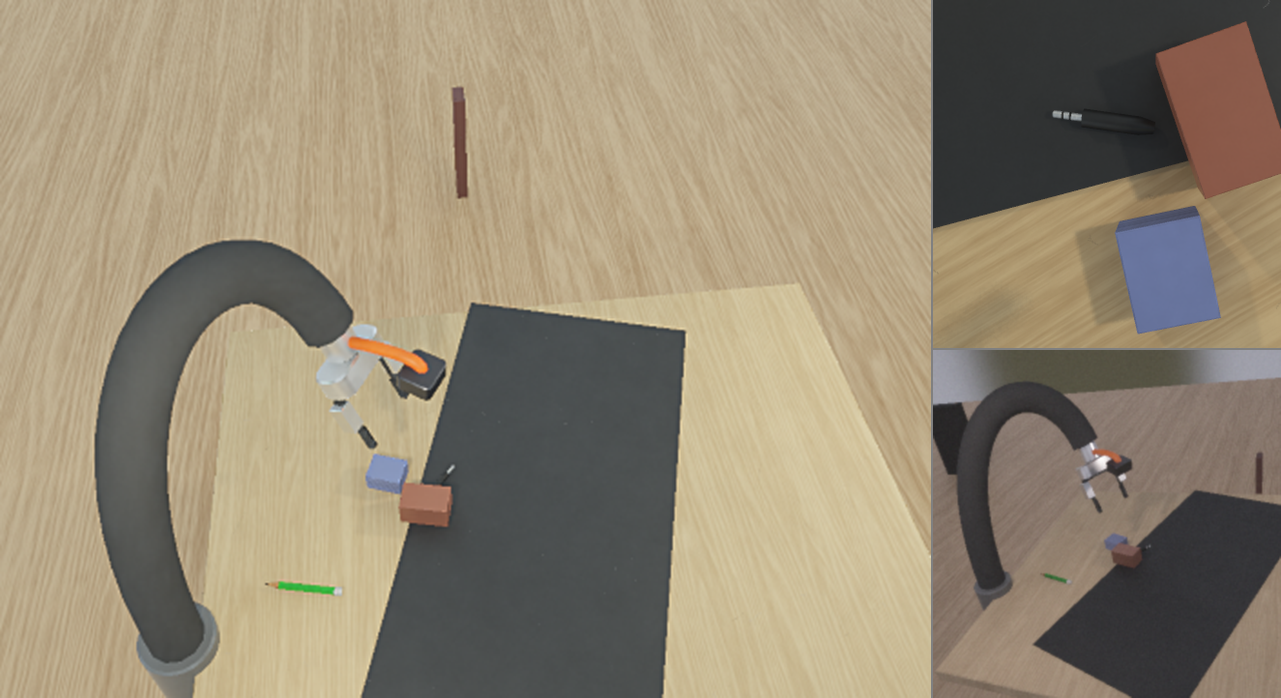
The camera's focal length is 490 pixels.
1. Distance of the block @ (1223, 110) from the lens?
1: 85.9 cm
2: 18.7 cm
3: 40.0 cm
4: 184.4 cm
2: 18.7 cm
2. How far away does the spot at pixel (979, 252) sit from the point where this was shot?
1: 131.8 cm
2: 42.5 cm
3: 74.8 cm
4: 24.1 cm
4: 24.1 cm
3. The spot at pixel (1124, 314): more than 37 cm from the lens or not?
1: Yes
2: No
2: No
